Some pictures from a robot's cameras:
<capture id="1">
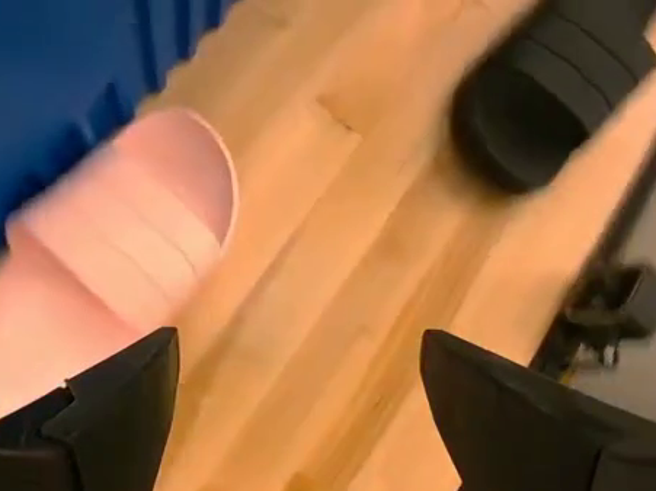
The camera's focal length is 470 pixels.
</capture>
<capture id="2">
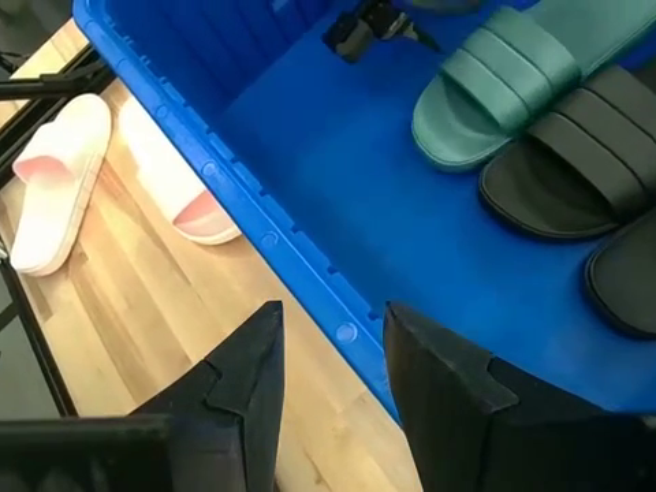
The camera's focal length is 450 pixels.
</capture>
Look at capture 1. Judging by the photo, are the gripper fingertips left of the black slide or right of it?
left

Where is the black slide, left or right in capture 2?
right

